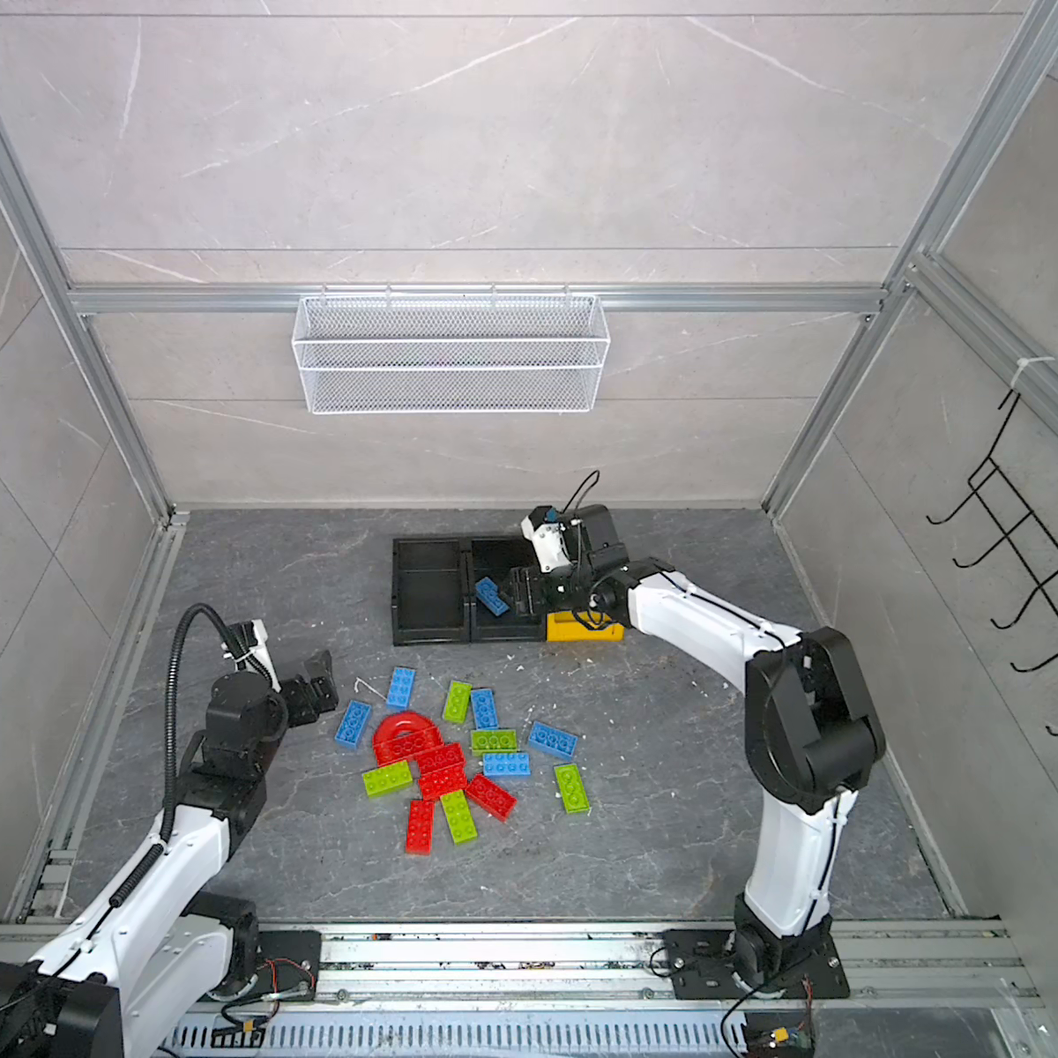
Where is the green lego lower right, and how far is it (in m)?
(573, 793), 0.877 m
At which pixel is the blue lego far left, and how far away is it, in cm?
(352, 725), 93.1 cm
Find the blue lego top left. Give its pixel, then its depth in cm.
(400, 696), 95.8 cm
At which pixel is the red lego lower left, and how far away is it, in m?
(420, 829), 0.837 m
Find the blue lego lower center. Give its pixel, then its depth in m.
(494, 766), 0.892 m
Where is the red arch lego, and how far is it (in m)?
(398, 737), 0.923 m
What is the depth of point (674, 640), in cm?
65.5
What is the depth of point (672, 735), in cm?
94.0
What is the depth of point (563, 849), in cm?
84.1
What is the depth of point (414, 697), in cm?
97.2
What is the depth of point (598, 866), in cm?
82.7
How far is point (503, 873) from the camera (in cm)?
82.2
